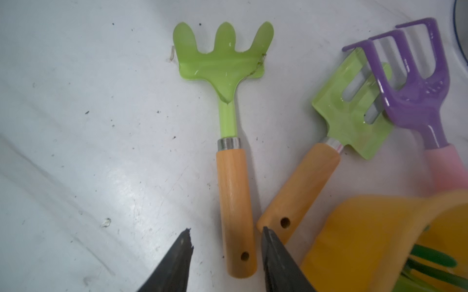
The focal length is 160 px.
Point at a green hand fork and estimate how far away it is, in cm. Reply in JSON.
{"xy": [223, 66], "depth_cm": 13.5}
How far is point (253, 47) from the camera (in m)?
0.136
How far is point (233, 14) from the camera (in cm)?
15.2
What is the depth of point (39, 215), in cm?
11.7
